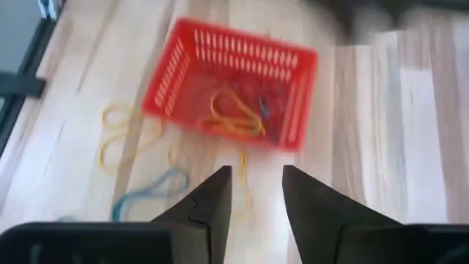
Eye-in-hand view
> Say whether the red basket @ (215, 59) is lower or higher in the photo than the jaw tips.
higher
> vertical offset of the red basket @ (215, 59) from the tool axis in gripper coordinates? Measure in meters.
0.039 up
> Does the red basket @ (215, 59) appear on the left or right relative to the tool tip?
left
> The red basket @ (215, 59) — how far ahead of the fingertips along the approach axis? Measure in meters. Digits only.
0.200
